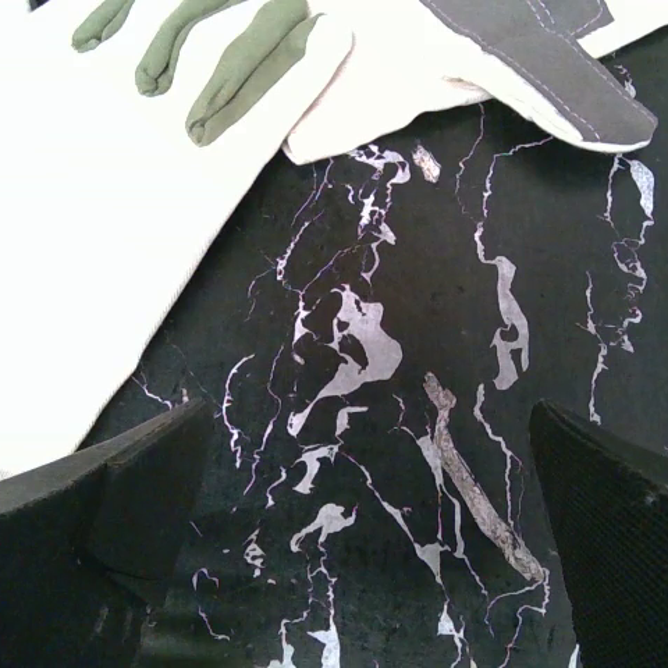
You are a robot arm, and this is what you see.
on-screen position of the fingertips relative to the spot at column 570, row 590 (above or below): above
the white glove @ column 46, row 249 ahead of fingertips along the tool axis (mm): 71
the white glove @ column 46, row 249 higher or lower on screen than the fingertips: higher
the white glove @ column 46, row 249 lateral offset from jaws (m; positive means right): -0.120
